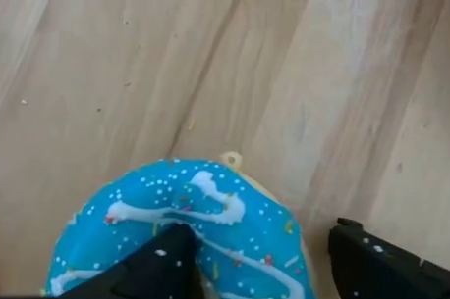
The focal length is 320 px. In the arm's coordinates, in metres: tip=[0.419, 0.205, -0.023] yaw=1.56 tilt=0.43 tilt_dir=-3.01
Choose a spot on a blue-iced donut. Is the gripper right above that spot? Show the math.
Blue-iced donut: at (194, 192)
Spot straight below the gripper: (260, 231)
Offset right in the picture ≈ -0.017 m
Offset up in the picture ≈ 0.013 m
Picture right, in the arm's axes = (cos(yaw), sin(yaw)) = (cos(1.56), sin(1.56)) = (0.011, 1.000)
Picture up, in the arm's axes = (-sin(yaw), cos(yaw)) = (-1.000, 0.011)
Move = offset right · picture right + offset up · picture up = -0.017 · (0.011, 1.000) + 0.013 · (-1.000, 0.011) = (-0.013, -0.017) m
Target = tip + move = (0.419, 0.205) + (-0.013, -0.017) = (0.406, 0.188) m
Distance to move = √((-0.013)² + (-0.017)²) = 0.021 m
Lined up (within 0.02 m)? 0.021 ≥ 0.02, so no
